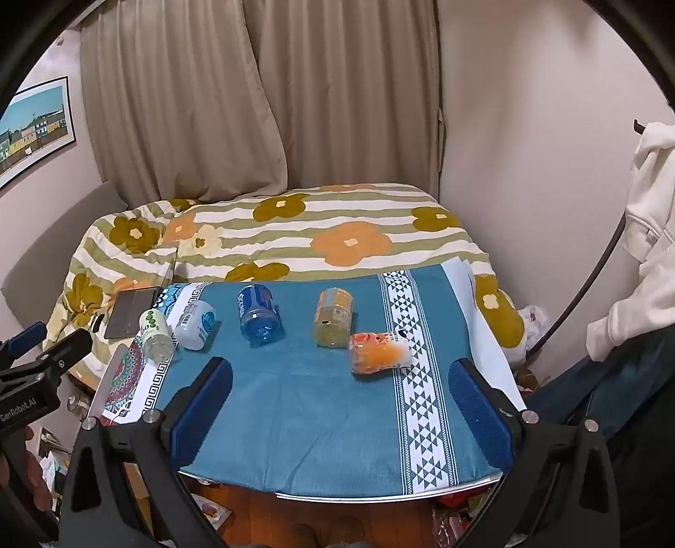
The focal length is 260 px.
### Can you tell how far the spot at column 269, row 364 is from the camera?
38.5 centimetres

### Who's closer to the camera, the spot at column 352, row 170 or the spot at column 434, row 209?
the spot at column 434, row 209

### Now find how far the spot at column 290, row 388 is from the spot at column 220, row 190.
143.0 centimetres

### How far is the spot at column 352, row 170 away from the spot at column 269, row 364?
132.2 centimetres

### In this picture, how far from the camera is the spot at column 168, row 202?
129.7 centimetres

### What distance separates the spot at column 220, row 190 from the camera?
139.0 centimetres

### 200 centimetres: is the spot at column 430, row 87 farther than that from the camera? Write 1 for yes and 0 for no.
0

